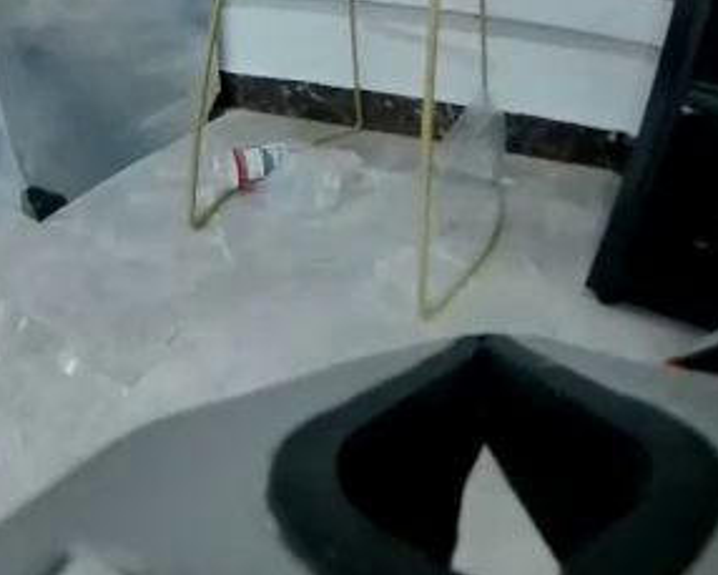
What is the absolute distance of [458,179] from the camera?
0.653 m

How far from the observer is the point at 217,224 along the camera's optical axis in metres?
0.581

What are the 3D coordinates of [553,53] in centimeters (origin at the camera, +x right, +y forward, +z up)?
(36.5, 56.7, 43.7)

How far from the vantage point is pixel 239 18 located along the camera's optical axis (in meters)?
0.747

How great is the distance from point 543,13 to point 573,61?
0.388 ft

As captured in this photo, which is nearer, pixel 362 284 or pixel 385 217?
pixel 362 284

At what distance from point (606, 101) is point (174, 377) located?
83.1 centimetres

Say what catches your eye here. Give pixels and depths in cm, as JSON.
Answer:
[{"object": "small bottle", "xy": [244, 169], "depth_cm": 60.4}]

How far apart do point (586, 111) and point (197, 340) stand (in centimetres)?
76.7

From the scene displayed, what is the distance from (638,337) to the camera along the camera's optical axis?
39.6 cm

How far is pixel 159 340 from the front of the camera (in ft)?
1.418

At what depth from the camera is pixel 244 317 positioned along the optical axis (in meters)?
0.457

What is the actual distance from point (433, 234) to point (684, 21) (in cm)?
42.6

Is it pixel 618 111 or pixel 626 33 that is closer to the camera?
pixel 626 33

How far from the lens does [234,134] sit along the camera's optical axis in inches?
32.05

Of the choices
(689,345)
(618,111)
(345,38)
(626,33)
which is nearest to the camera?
(689,345)

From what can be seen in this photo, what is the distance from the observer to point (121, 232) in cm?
56.5

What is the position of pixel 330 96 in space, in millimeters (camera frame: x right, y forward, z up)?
(-82, 799, 419)
